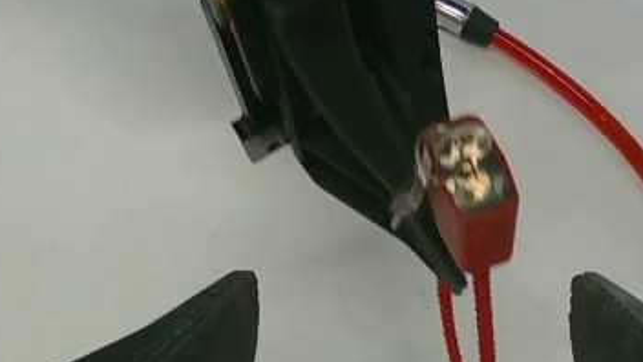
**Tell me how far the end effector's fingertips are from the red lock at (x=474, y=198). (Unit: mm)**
Roughly 42mm.

